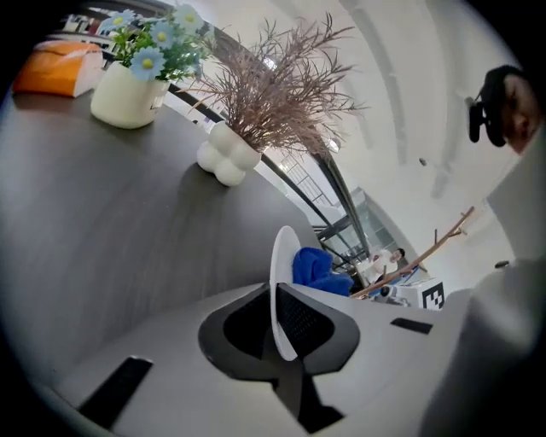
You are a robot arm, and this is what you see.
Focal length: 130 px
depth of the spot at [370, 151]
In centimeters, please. About 386 cm.
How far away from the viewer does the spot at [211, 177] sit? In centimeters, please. About 19 cm.
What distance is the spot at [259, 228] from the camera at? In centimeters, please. About 22 cm.
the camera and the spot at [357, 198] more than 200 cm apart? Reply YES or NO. YES.
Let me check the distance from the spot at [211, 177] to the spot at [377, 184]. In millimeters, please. About 5011 mm.
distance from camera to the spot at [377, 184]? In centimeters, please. About 352 cm.
